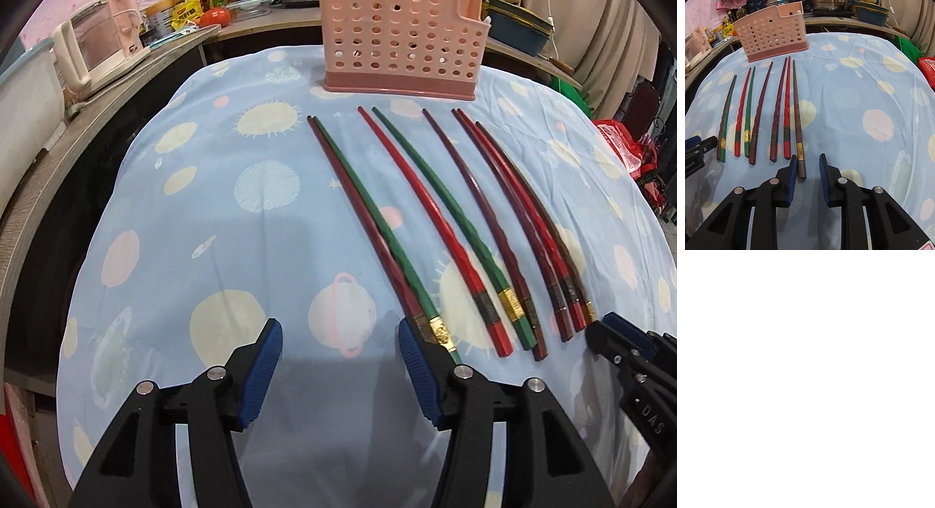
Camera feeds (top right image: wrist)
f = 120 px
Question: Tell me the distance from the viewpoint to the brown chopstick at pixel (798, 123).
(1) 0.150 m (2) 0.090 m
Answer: (1) 0.150 m

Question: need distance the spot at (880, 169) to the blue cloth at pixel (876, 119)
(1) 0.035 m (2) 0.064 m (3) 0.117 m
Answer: (2) 0.064 m

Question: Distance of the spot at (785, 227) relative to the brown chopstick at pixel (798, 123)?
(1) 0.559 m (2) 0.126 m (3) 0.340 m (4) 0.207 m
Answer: (2) 0.126 m

